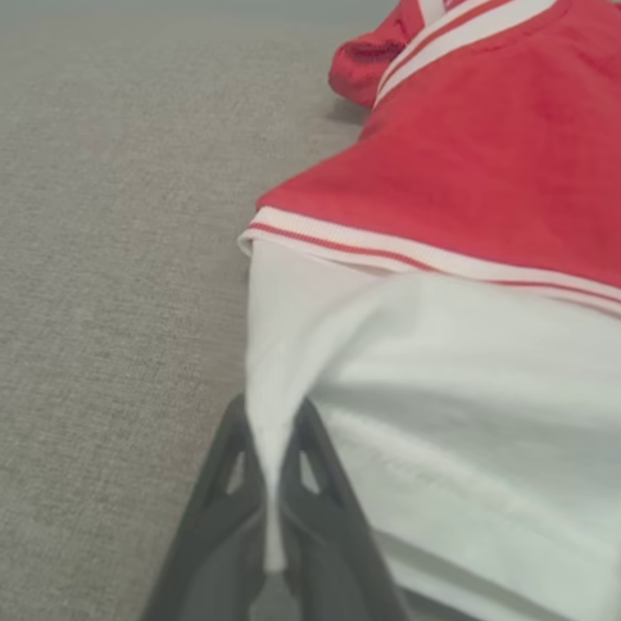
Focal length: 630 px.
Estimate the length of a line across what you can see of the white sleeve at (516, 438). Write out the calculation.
True size ≈ 7.0 cm
Opposite edges: (444, 605), (575, 304)
Size in the image = √((575 − 444)² + (605 − 304)²) = 328 px
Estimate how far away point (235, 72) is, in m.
0.29
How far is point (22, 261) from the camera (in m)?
0.19
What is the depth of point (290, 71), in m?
0.29
